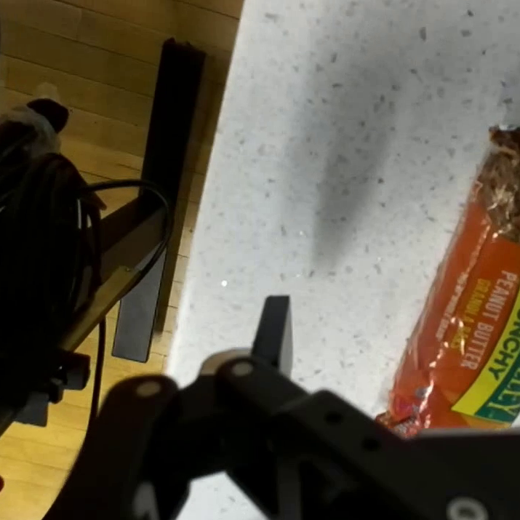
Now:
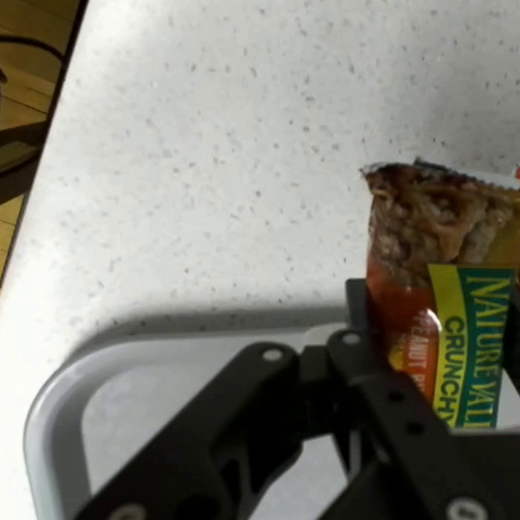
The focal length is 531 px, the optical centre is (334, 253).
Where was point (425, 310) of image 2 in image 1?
moved
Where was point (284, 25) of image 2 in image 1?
[411, 216]
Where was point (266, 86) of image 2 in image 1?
[396, 281]
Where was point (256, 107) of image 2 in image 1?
[386, 305]
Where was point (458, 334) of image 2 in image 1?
moved
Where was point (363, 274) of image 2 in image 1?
hidden
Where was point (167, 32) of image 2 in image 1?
[283, 244]
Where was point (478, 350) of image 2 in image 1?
moved
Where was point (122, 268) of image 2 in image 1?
hidden
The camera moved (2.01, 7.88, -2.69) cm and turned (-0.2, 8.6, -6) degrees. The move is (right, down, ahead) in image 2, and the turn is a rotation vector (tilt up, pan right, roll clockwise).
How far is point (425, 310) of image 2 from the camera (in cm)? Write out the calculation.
Match in image 1: it moved, so can't triangulate
Estimated depth ~ 14.6 cm
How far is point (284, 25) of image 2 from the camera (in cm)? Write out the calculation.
Match in image 1: (411, 216)
Lens distortion: small
Corrected for the turn = (411, 216) rotated by (0.2, -8.6, 6) degrees = (334, 219)
Disparity in y = 219 - 25 = 194 px
Pixels from centre = 219 - 253 = -34 px
Depth = (focal length * move down - pixels from centre * move ahead) / disparity = (531 * 7.88 - (-34) * (-2.69)) / 194 = (4184.28 - 91.46) / 194 = 4092.82 / 194 = 21.1 cm
